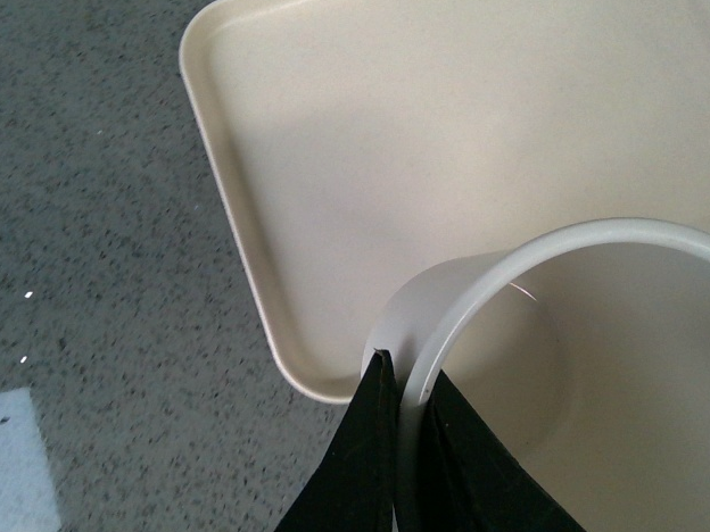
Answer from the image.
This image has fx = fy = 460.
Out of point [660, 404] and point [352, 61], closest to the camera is point [660, 404].
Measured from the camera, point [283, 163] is 0.245 m away.
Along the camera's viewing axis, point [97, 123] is 0.245 m out.
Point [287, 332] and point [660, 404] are 0.157 m apart.
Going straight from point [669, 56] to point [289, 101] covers 0.221 m.
